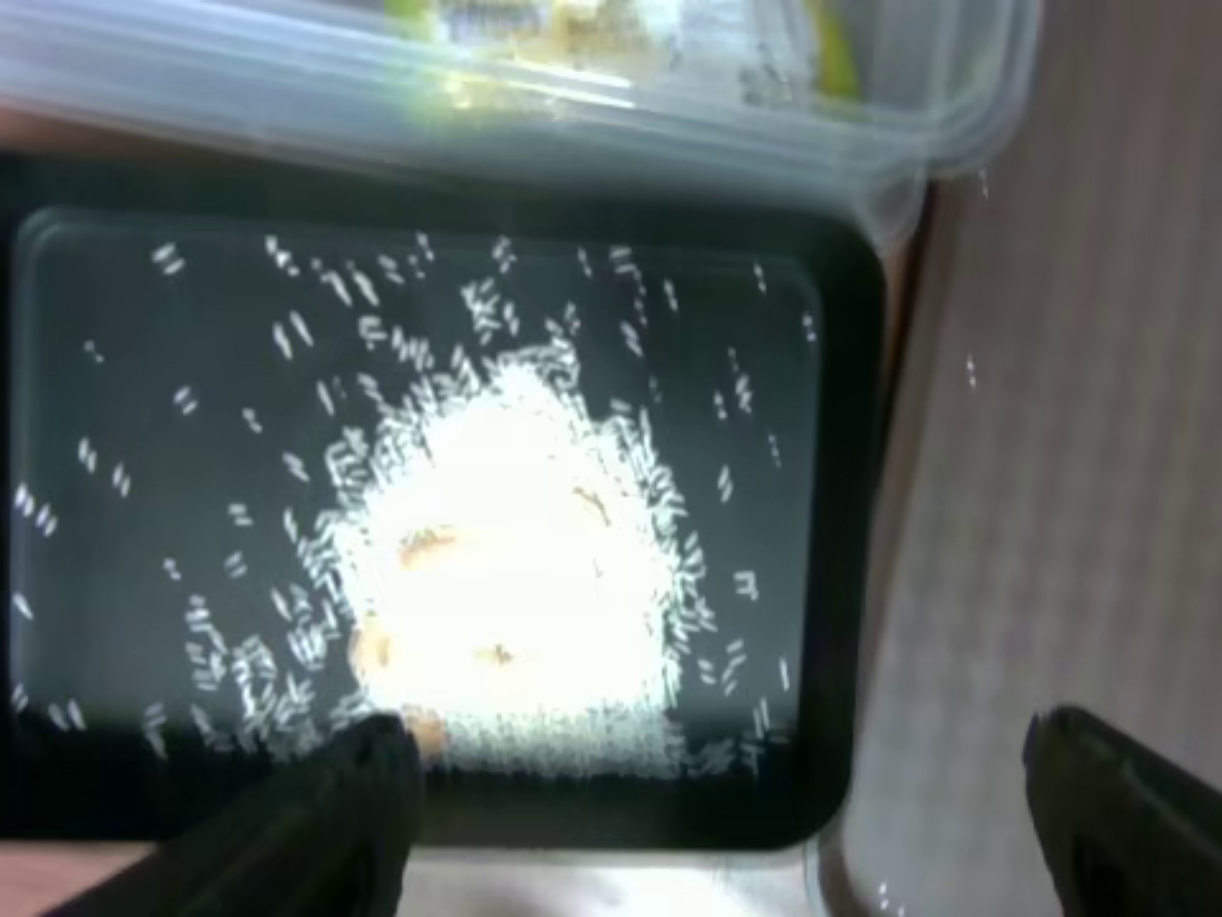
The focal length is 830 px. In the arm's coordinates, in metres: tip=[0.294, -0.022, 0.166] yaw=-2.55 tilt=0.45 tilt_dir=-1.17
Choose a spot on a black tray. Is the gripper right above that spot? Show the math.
Black tray: at (11, 220)
Spot straight below the gripper: (664, 556)
Gap right in the picture ≈ -0.194 m
Gap up in the picture ≈ 0.101 m
Picture right, in the arm's axes = (cos(yaw), sin(yaw)) = (cos(-2.55), sin(-2.55)) = (-0.830, -0.558)
Picture up, in the arm's axes = (-sin(yaw), cos(yaw)) = (0.558, -0.830)
Move = gap right * picture right + gap up * picture up = -0.194 * (-0.830, -0.558) + 0.101 * (0.558, -0.830) = (0.217, 0.024) m
Goal = tip + move = (0.294, -0.022) + (0.217, 0.024) = (0.511, 0.002) m
Length of the move = sqrt(0.217^2 + 0.024^2) = 0.218 m
Lined up (within 0.02 m)? 0.218 >= 0.02, so no
